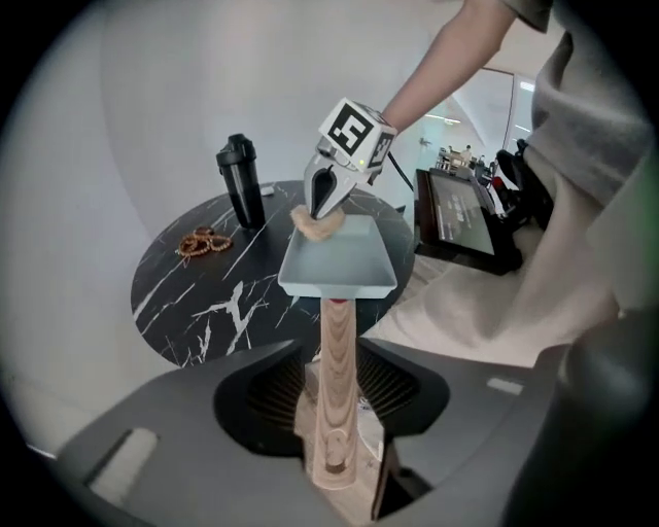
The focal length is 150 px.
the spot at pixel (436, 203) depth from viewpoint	163 mm
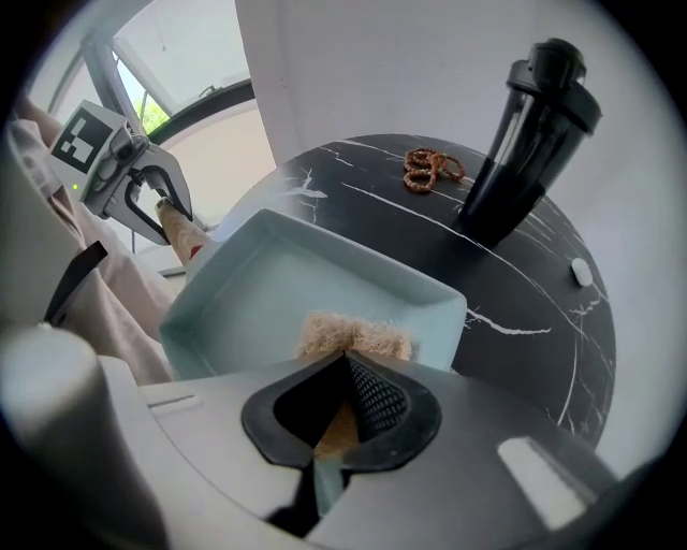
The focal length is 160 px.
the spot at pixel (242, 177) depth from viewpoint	897 mm
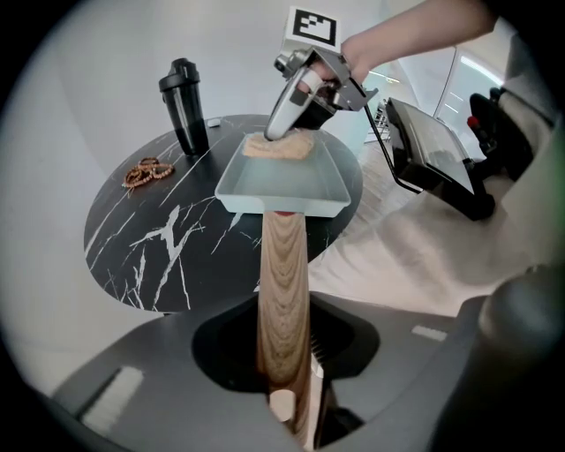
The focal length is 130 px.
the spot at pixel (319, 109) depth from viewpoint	157 mm
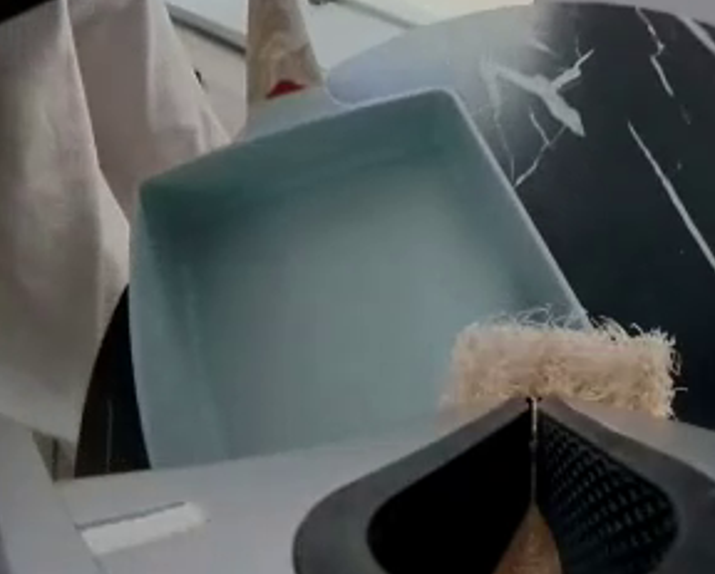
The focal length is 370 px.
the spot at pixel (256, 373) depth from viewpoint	177 mm
